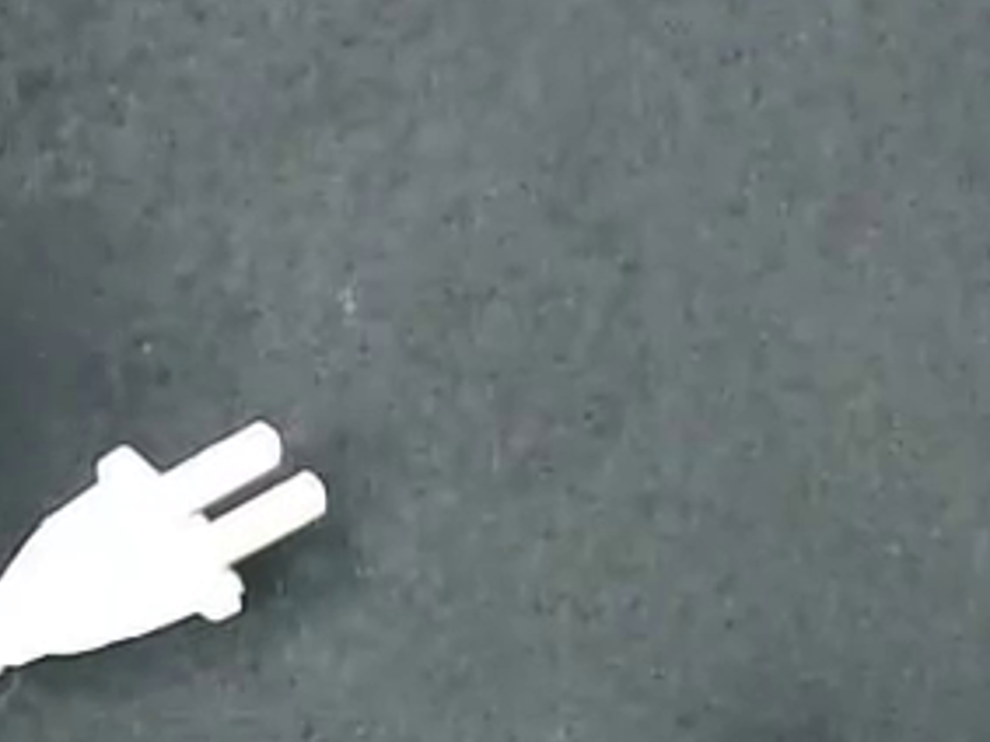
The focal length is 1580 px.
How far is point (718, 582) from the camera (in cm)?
19.2
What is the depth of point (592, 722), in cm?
19.0
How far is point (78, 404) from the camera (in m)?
0.192
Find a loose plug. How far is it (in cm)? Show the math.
Position in the image: (120, 565)
Opposite edges: (81, 491), (123, 639)
Apparent size = sqrt((123 - 81)^2 + (639 - 491)^2) = 154 px
Actual size ≈ 1.8 cm
Distance = focal length * actual size / apparent size = 1580 * 1.8 / 154 = 18.5 cm
